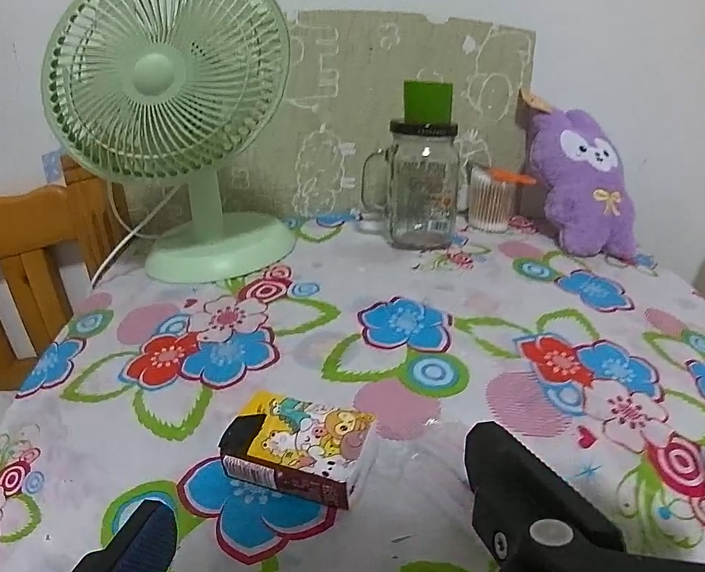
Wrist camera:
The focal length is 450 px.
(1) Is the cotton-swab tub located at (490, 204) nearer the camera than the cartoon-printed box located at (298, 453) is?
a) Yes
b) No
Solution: b
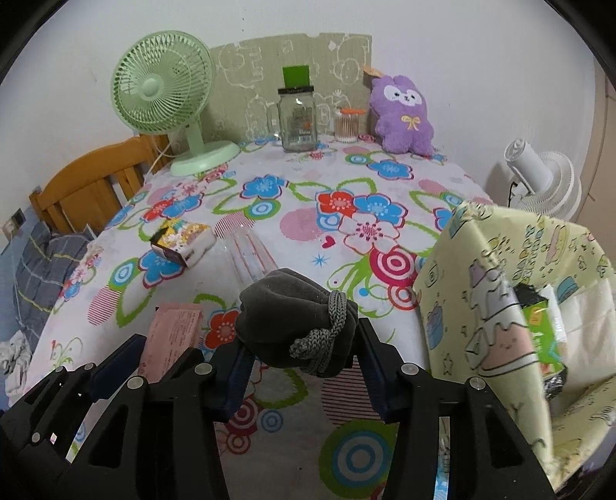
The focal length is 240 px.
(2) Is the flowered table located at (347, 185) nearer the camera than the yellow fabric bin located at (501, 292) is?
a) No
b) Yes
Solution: a
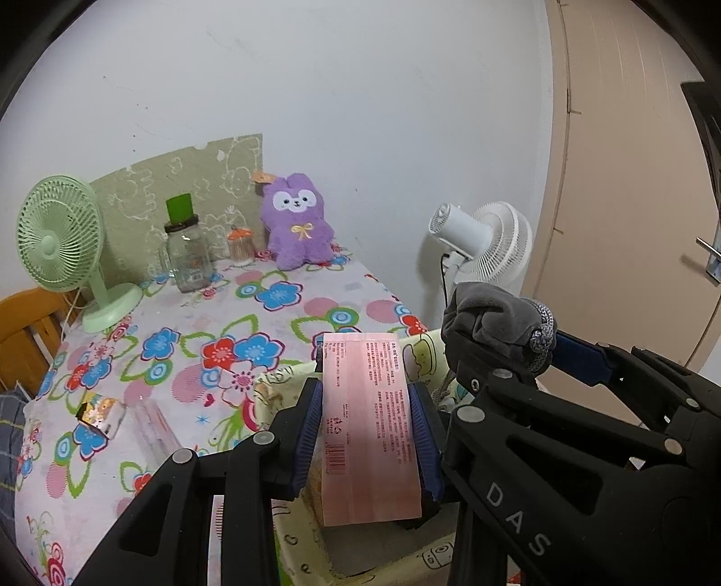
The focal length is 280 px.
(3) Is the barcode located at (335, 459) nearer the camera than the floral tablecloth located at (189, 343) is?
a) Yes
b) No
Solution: a
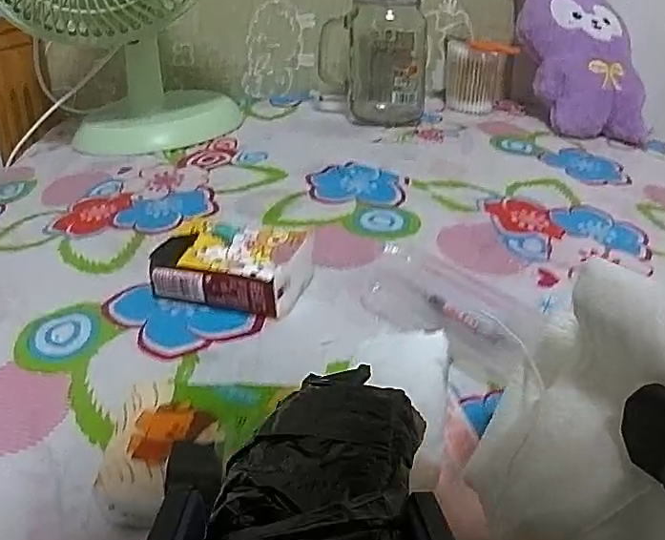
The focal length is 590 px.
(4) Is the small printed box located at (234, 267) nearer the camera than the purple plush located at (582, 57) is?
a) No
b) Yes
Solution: b
